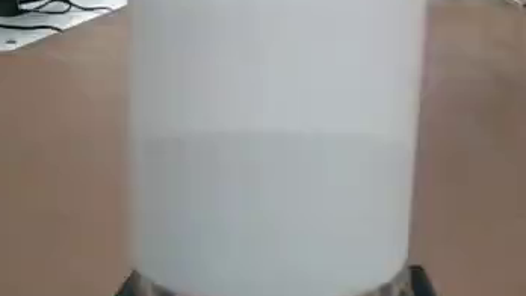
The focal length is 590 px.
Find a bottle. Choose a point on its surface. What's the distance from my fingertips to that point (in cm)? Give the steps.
Where the fingertips would meet: at (283, 287), depth ≈ 15.6 cm
Bottle: at (275, 47), depth ≈ 8.6 cm
Forward = object depth − fingertip depth = 8.6 − 15.6 = -7.0 cm
Right of the fingertips ≈ 0.3 cm
Down from the fingertips ≈ -5.8 cm
Total distance = √(forward² + right² + down²) = √((-7.0)² + 0.3² + (-5.8)²) = 9.1 cm
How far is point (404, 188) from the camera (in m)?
0.105
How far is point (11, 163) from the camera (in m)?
0.356
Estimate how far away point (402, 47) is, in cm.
9.6
